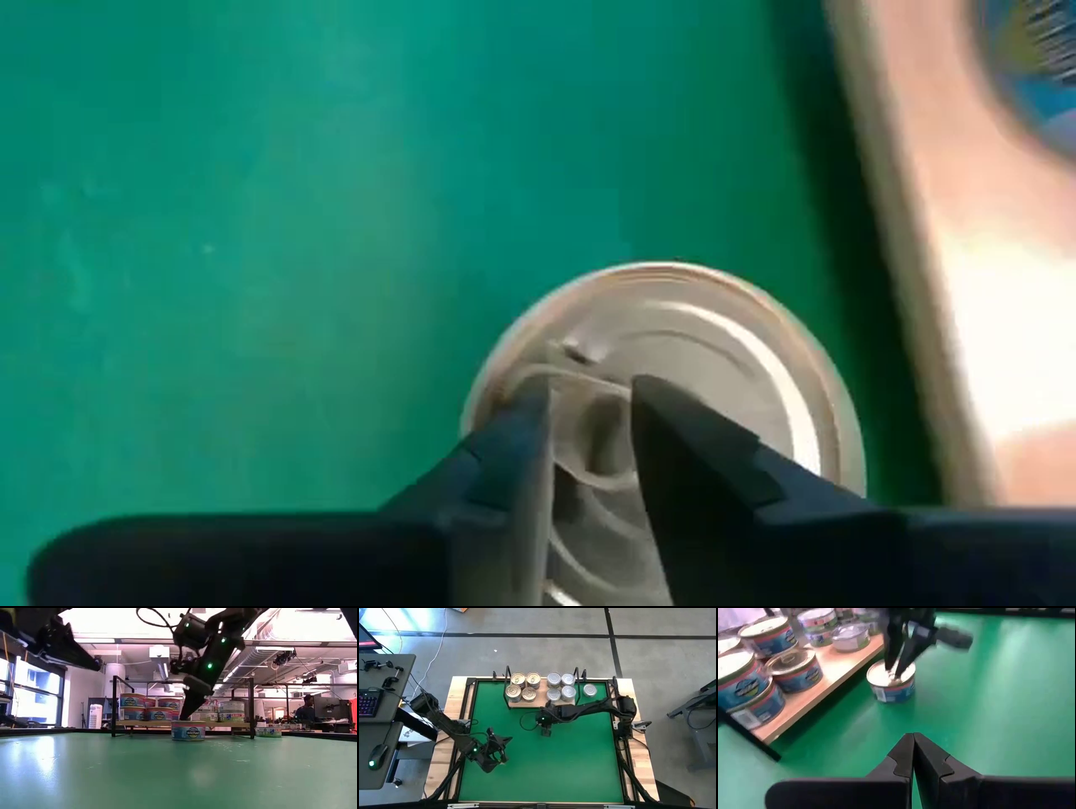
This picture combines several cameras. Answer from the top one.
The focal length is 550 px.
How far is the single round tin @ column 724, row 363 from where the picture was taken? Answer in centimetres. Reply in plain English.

The single round tin @ column 724, row 363 has a depth from the camera of 12.0 cm.

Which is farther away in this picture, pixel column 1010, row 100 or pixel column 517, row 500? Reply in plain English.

As for pixel column 1010, row 100 and pixel column 517, row 500, the farther away is pixel column 1010, row 100.

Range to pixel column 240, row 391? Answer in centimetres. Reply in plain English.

Relative to the camera, pixel column 240, row 391 sits at a depth of 14.4 cm.

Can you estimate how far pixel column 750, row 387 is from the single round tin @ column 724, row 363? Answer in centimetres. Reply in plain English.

The straight-line distance between the single round tin @ column 724, row 363 and pixel column 750, row 387 is 0.8 cm.

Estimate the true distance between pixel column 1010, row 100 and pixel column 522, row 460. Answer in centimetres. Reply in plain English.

The distance from pixel column 1010, row 100 to pixel column 522, row 460 is 17.1 cm.

